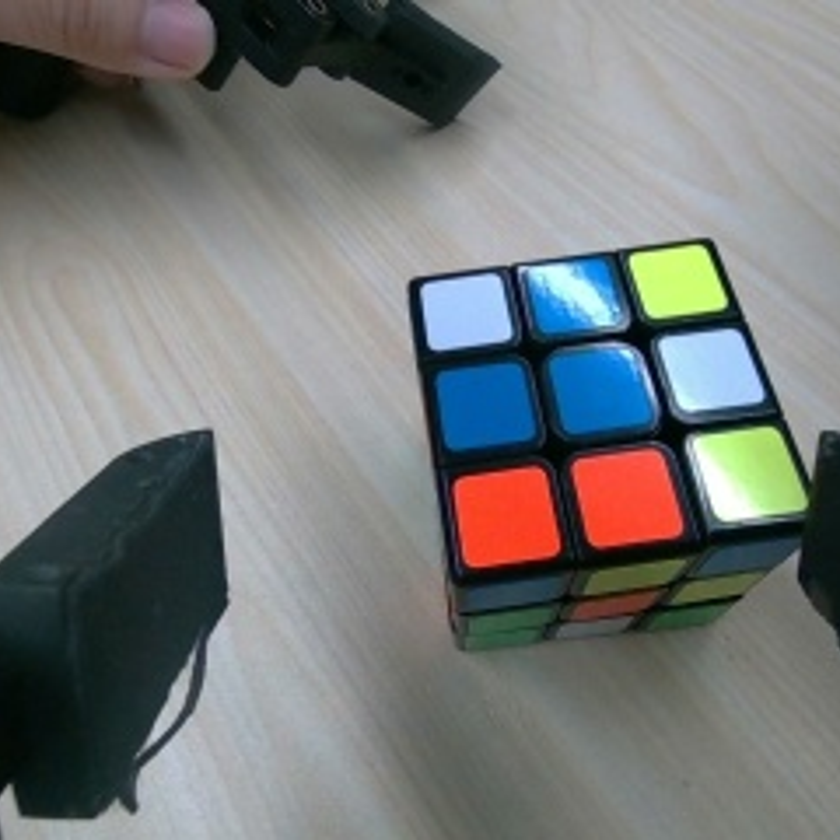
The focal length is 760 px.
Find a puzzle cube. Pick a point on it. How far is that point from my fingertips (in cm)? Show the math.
Where the fingertips would meet: pixel (503, 464), depth ~ 11.2 cm
Puzzle cube: pixel (586, 435), depth ~ 11.9 cm
Ahead = object depth - fingertip depth = 11.9 - 11.2 = 0.7 cm
Right of the fingertips ~ 1.4 cm
Down from the fingertips ~ -0.4 cm
Total distance = sqrt(ahead**2 + right**2 + down**2) = sqrt(0.7**2 + 1.4**2 + (-0.4)**2) = 1.6 cm
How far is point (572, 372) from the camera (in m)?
0.125
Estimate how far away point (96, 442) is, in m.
0.186
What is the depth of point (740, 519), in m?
0.112
